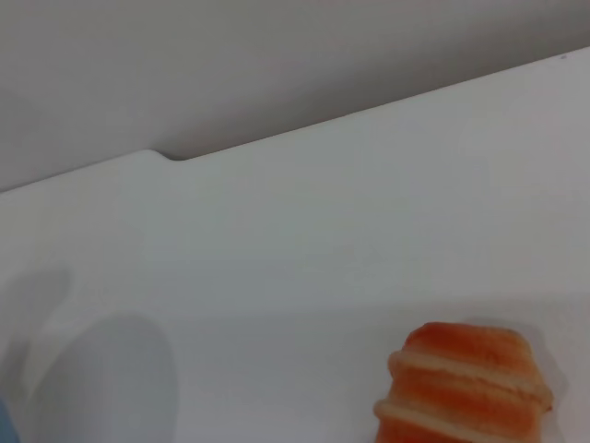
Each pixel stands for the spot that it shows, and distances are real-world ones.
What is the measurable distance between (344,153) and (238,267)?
91 millimetres

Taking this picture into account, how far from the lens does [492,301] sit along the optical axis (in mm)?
234

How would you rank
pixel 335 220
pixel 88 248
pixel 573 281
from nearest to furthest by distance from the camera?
1. pixel 573 281
2. pixel 335 220
3. pixel 88 248

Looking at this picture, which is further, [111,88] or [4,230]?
[4,230]

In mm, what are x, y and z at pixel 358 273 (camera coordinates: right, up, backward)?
(28, -25, -278)

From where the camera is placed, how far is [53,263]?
0.45 metres

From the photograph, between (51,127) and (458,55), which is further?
(51,127)

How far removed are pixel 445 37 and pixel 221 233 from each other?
0.17 m

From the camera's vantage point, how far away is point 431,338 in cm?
23.9

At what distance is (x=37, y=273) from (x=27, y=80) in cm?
15.7

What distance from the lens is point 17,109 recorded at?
41.9 centimetres

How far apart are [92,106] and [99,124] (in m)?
0.02

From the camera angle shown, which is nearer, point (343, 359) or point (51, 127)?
point (343, 359)

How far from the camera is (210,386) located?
0.976ft

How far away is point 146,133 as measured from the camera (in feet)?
1.38

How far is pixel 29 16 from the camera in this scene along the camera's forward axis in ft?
1.07

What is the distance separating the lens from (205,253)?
352 millimetres

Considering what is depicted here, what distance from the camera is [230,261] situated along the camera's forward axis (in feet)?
1.10

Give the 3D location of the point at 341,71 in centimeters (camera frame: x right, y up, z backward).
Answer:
(2.4, 8.9, -33.0)

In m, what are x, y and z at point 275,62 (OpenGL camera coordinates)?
(-0.015, 0.095, -0.331)

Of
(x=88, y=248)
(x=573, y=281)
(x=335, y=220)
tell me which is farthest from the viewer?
(x=88, y=248)

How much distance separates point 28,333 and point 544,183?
0.37 meters

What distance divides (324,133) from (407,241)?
0.336 ft
